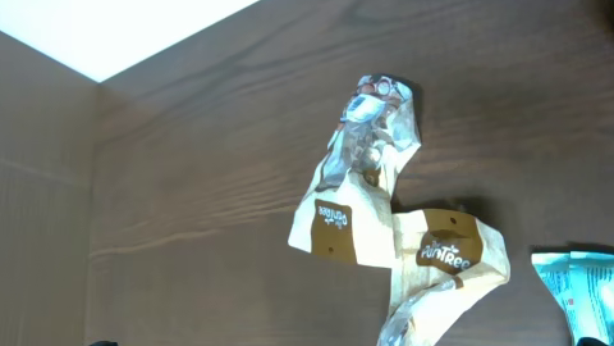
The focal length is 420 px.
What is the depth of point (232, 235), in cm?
57.3
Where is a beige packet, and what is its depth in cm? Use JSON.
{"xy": [340, 227], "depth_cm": 45.0}
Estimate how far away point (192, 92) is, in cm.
66.9
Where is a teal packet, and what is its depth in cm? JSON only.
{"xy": [586, 277], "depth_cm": 33.8}
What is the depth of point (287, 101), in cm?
57.3
